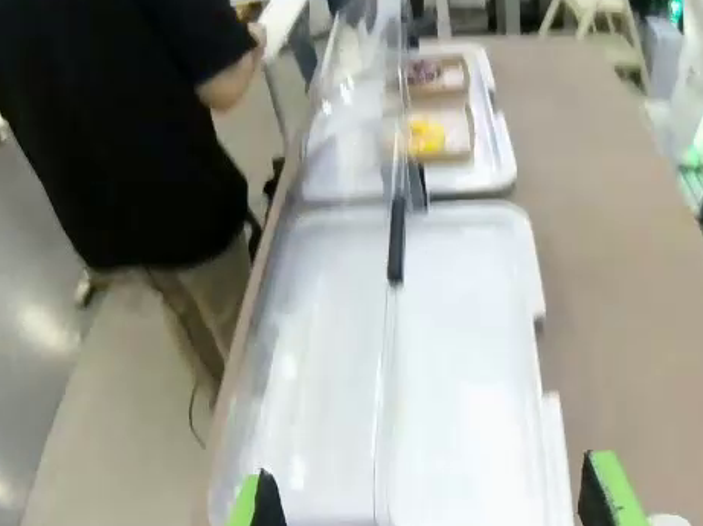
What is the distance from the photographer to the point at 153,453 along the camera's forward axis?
1.52 m

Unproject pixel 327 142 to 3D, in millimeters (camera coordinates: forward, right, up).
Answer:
(592, -27, 131)

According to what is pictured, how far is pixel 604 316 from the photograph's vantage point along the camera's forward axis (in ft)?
1.85

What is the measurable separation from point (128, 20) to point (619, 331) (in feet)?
2.21

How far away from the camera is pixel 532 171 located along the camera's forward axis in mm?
752

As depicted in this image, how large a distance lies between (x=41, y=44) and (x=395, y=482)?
64.8 centimetres

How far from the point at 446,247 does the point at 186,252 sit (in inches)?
15.92

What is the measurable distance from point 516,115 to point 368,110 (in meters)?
0.37

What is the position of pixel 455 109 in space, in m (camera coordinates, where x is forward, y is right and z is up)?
(0.860, 0.164, 0.250)

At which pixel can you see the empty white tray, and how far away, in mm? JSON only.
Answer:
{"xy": [482, 394], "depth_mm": 519}

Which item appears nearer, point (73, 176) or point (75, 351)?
point (73, 176)

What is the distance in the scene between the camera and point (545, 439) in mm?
456

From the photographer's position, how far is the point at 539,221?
0.68m

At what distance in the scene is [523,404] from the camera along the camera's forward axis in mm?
501

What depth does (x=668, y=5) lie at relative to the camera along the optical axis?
238.3 centimetres

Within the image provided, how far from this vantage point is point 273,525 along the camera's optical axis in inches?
4.79

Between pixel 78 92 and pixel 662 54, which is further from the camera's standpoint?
pixel 662 54

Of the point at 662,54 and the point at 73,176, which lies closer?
the point at 73,176
